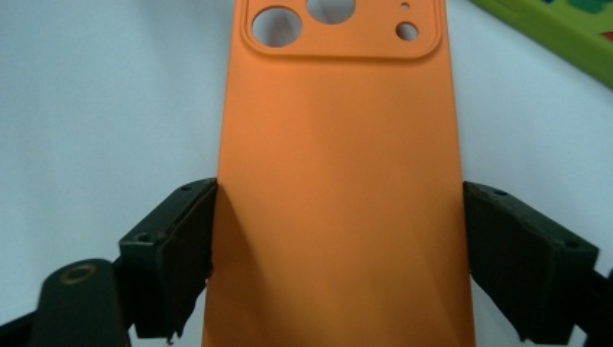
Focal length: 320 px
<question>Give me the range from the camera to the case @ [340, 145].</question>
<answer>About 3.4 inches.</answer>
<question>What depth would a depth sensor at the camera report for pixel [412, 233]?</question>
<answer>About 3.1 inches.</answer>
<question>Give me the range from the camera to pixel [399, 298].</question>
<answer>About 3.0 inches.</answer>
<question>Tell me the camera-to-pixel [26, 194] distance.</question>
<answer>About 4.7 inches.</answer>
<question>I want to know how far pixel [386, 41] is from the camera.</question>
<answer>About 3.6 inches.</answer>
